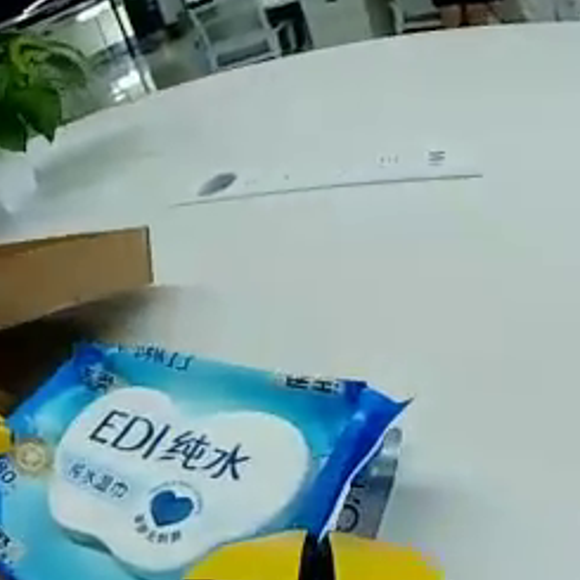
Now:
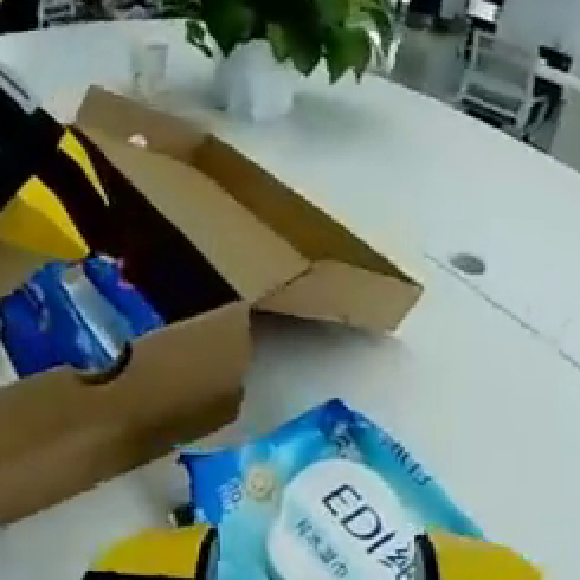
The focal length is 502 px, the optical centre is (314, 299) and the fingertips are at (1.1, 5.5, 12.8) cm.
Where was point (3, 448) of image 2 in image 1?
out of view
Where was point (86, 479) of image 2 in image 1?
out of view
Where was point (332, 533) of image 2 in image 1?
[105, 460]
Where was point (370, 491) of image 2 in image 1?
[137, 404]
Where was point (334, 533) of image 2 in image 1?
[107, 459]
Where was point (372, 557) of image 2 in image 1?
[151, 459]
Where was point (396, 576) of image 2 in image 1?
[183, 464]
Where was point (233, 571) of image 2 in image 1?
[24, 547]
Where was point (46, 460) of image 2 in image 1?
out of view
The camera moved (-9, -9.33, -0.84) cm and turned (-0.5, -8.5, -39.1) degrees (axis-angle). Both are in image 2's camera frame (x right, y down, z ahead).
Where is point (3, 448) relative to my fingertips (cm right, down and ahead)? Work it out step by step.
Same point in image 1: out of view, so can't triangulate
Depth ≈ 18.1 cm
Right of the camera ≈ -13.5 cm
Down from the camera ≈ 6.5 cm
From the fingertips = (right, down, depth) - fingertips = (-13.5, 6.5, 18.1) - (1.1, 5.5, 12.8) = (-14.6, 1.0, 5.3) cm
Between the fingers? no
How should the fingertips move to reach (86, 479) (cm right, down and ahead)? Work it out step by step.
Same point in image 1: out of view, so can't triangulate
Depth ≈ 22.8 cm
Right of the camera ≈ -11.8 cm
Down from the camera ≈ 9.3 cm
From the fingertips = (right, down, depth) - fingertips = (-11.8, 9.3, 22.8) - (1.1, 5.5, 12.8) = (-12.9, 3.8, 10.0) cm
Between the fingers? no
